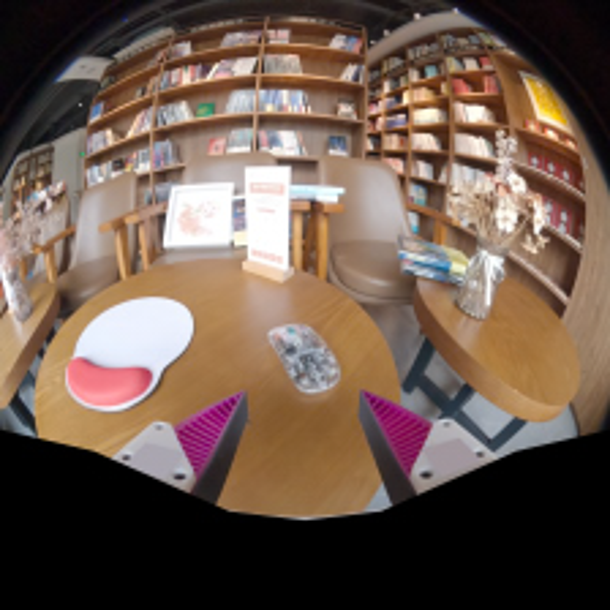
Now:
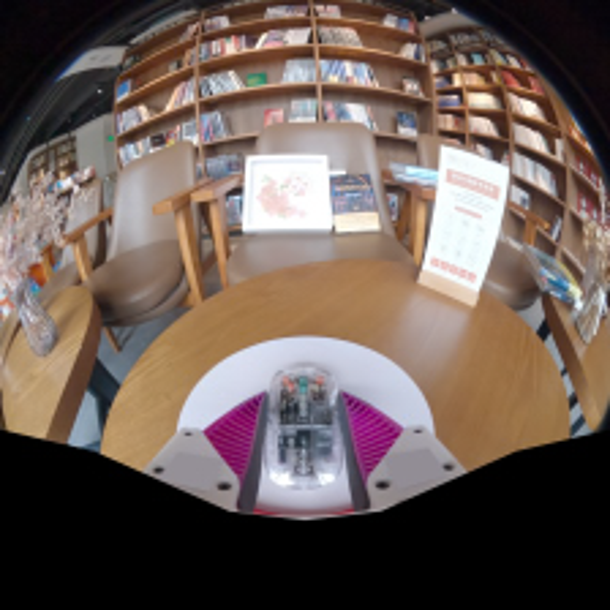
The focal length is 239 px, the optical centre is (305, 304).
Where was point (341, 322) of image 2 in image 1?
[174, 291]
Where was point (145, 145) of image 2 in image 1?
[107, 169]
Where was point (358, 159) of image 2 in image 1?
hidden
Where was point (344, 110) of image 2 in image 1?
[276, 137]
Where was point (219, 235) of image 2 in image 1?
[144, 250]
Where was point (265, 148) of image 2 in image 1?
[189, 178]
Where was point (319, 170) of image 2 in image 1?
[226, 195]
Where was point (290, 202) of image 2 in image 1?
[201, 223]
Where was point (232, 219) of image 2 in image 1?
hidden
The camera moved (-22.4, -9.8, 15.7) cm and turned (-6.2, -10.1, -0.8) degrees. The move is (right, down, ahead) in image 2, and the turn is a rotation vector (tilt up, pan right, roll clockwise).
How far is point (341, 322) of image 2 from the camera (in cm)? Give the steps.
Match in image 1: (174, 291)
Lens distortion: too large to triangulate
Depth ≈ 29.4 cm
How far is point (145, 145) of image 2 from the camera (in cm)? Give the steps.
Match in image 1: (107, 169)
Lens distortion: too large to triangulate
Depth ≈ 128.1 cm
